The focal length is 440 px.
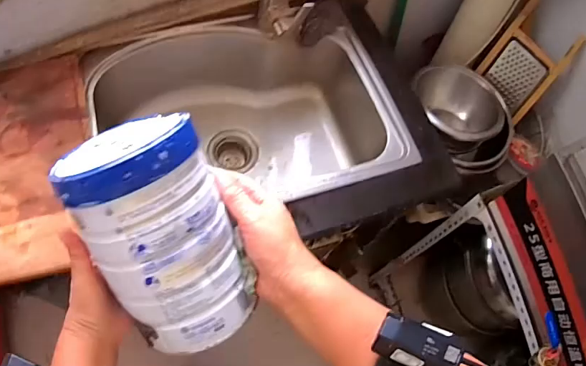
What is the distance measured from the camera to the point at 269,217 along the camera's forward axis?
0.378 meters

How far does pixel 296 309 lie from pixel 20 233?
461mm

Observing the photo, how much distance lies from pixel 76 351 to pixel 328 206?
493 millimetres

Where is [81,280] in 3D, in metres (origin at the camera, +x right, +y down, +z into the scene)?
(-0.182, 0.089, 0.346)

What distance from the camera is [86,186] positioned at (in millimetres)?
292

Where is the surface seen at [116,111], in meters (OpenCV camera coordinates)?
(-0.356, -0.144, 0.833)

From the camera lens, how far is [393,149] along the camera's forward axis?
0.803m

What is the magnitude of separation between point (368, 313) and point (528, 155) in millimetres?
898

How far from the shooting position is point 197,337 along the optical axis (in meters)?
0.357

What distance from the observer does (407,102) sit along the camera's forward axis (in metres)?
0.832

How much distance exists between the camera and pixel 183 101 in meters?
0.901

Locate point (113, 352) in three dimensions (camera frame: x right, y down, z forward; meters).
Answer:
(-0.161, 0.161, 0.365)

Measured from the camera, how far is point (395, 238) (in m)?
1.325

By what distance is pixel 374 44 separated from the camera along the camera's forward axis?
94.8cm

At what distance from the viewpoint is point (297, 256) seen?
36.9 cm
